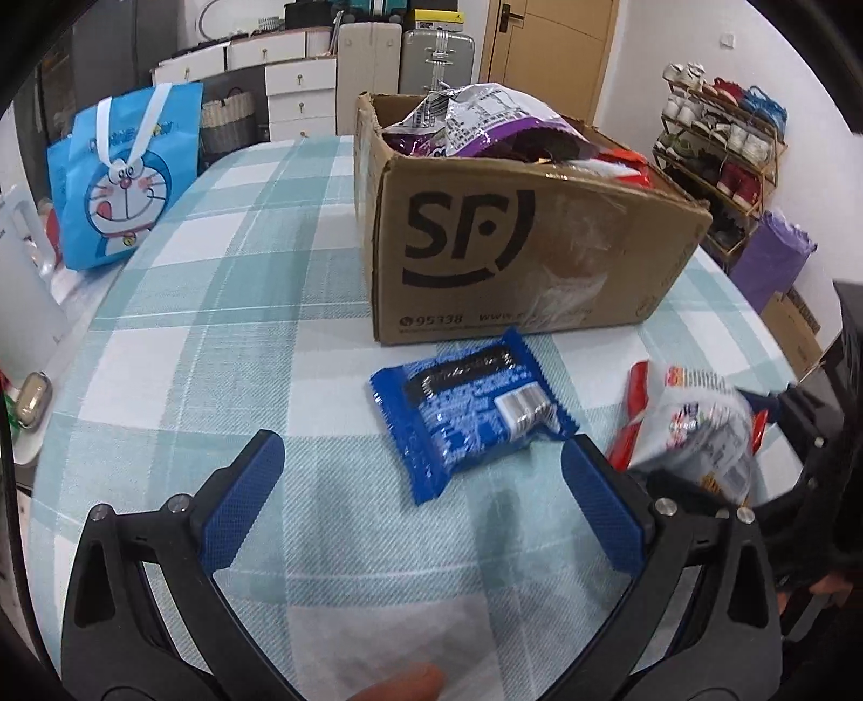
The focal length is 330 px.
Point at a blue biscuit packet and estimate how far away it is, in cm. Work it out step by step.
Pixel: (459, 410)
Endpoints: (394, 439), (546, 380)
Apparent span = √((546 - 394)² + (439 - 380)²) = 163 px
Real span ≈ 8.4 cm
Distance from the camera = focal length × real span / apparent span = 330 × 8.4 / 163 = 17.0 cm
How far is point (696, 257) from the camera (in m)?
0.395
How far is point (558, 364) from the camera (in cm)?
22.1
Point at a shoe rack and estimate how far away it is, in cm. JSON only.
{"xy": [669, 125], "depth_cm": 141.9}
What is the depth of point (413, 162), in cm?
12.0
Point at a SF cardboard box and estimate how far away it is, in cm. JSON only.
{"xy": [474, 247], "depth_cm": 16.0}
